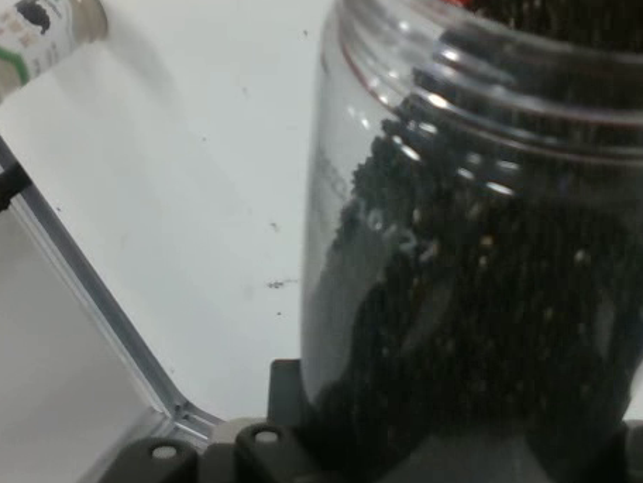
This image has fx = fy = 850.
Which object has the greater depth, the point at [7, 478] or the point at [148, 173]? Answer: I think the point at [7, 478].
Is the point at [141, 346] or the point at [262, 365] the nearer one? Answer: Closer: the point at [262, 365]
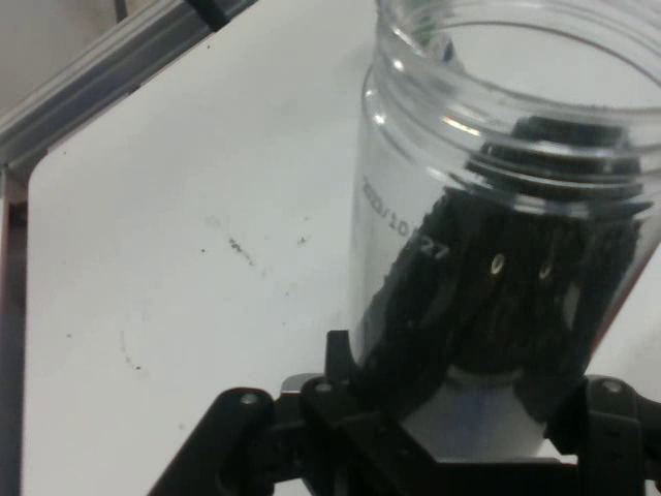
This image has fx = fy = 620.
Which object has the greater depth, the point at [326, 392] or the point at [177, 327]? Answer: I think the point at [177, 327].
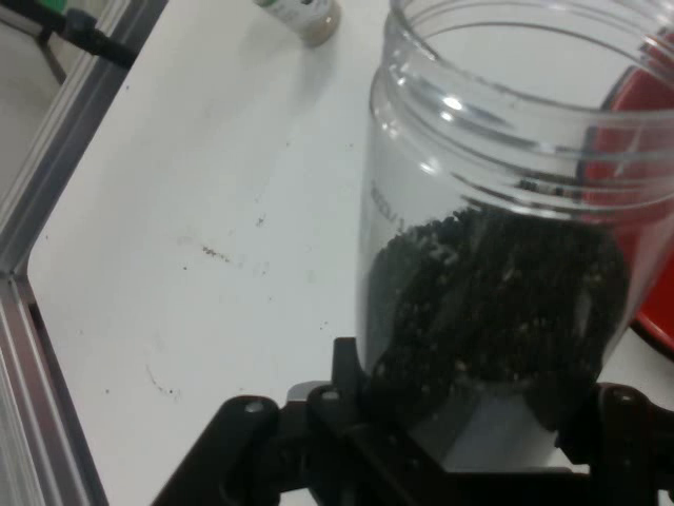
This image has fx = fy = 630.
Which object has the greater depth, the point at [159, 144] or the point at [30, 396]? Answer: I think the point at [30, 396].
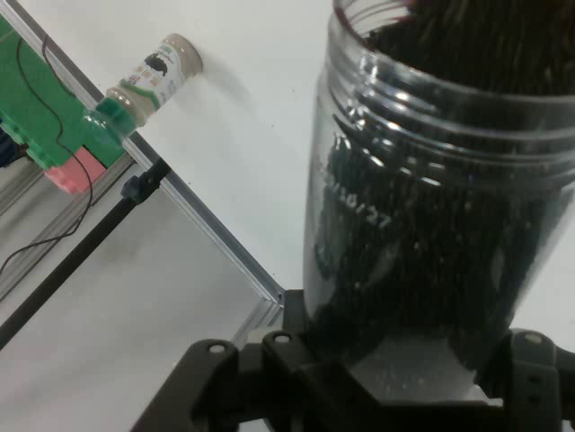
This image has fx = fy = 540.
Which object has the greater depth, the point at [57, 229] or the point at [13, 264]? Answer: I think the point at [57, 229].
